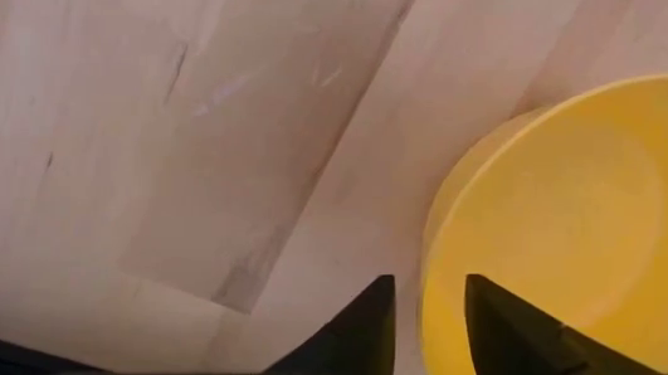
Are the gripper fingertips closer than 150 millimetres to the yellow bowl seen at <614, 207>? yes
